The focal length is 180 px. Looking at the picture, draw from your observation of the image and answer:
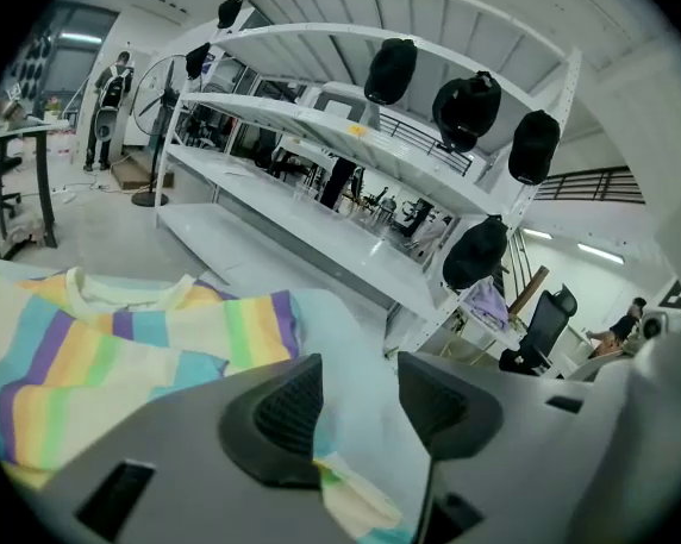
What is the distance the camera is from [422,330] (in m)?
0.632

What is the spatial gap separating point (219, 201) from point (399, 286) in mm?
1827

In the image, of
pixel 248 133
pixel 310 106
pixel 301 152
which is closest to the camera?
pixel 310 106

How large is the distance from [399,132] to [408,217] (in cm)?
270.8

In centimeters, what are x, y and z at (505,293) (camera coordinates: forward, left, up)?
(293.2, -350.9, -48.3)

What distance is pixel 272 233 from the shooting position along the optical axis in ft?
4.762

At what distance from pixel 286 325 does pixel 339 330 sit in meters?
0.099

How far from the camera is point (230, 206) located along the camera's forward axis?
1514mm

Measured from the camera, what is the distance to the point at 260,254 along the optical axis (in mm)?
1198

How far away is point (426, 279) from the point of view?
904 mm

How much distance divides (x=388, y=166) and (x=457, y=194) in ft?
1.414

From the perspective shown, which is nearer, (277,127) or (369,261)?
(369,261)

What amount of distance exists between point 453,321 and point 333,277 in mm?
1030

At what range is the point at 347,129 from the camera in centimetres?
49.3

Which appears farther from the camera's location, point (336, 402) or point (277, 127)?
point (277, 127)

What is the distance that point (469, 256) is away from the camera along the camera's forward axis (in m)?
0.437

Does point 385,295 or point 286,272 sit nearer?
point 286,272

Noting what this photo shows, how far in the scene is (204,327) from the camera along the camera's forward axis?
0.163 metres

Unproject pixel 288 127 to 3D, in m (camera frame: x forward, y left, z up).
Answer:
(1.009, 0.371, 0.977)

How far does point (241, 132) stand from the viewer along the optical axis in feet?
12.935

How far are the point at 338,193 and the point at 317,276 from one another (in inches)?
62.05

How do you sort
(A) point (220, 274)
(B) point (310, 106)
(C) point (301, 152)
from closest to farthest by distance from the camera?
1. (B) point (310, 106)
2. (A) point (220, 274)
3. (C) point (301, 152)

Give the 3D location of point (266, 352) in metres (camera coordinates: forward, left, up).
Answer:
(0.150, 0.068, -0.073)
